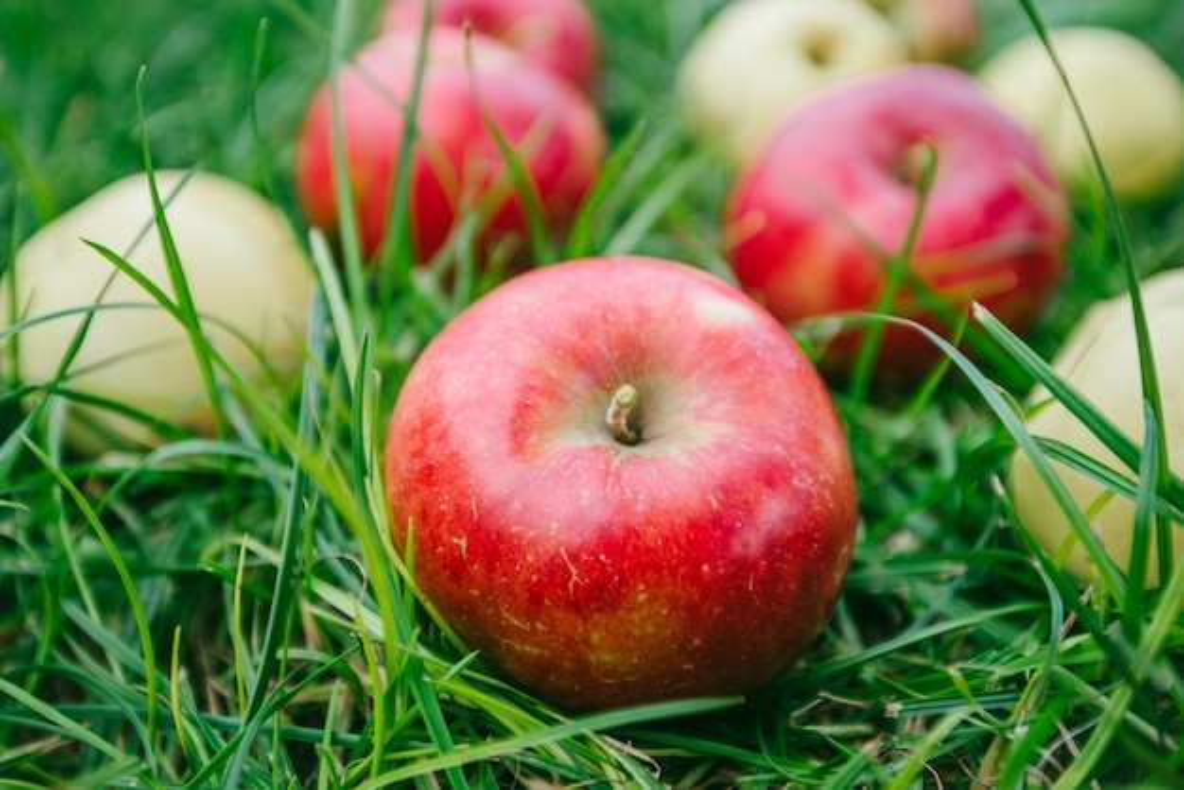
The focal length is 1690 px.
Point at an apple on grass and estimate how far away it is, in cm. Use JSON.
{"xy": [621, 484], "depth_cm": 26.9}
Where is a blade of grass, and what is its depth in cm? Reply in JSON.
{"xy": [123, 583], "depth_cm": 28.8}
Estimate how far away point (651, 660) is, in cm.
27.2
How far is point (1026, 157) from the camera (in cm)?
38.4
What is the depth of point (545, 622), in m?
0.271
